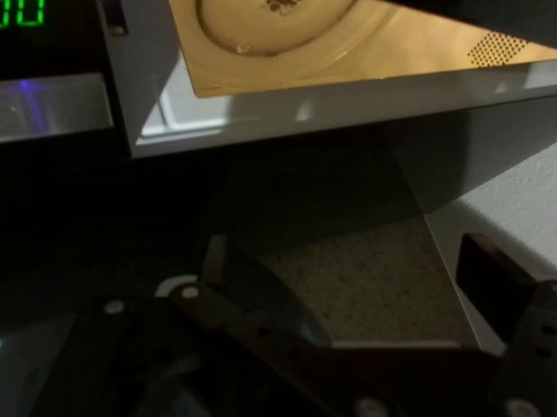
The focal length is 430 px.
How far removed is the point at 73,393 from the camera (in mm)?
79

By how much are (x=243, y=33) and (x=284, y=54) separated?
6.1 cm

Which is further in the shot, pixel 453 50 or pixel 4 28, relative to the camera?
pixel 453 50

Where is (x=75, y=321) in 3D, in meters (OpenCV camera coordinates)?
(-0.049, 0.027, 0.100)

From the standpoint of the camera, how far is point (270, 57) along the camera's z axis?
1.644 feet

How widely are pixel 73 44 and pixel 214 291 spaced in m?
0.11

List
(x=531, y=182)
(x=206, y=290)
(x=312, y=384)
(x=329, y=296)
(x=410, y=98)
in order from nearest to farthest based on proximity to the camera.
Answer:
1. (x=312, y=384)
2. (x=206, y=290)
3. (x=410, y=98)
4. (x=531, y=182)
5. (x=329, y=296)

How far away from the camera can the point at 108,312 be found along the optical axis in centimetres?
10.2

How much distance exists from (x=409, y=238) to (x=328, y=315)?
0.17 meters

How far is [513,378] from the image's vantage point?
3.02 inches

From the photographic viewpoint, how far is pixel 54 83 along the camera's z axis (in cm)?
14.9

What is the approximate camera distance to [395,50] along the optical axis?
0.51 meters

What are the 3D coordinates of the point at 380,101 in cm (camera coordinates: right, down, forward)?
(5.5, -5.8, 23.2)

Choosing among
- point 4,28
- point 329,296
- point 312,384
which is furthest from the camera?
point 329,296

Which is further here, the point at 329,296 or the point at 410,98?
the point at 329,296

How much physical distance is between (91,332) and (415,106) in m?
0.20

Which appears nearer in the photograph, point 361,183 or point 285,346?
point 285,346

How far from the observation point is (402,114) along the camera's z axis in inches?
9.16

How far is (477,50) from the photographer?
44.9 centimetres

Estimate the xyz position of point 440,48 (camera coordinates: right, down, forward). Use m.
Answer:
(0.180, -0.179, 0.481)

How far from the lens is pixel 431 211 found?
0.57 m

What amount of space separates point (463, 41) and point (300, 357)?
473 millimetres

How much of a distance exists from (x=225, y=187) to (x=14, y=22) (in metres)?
0.13
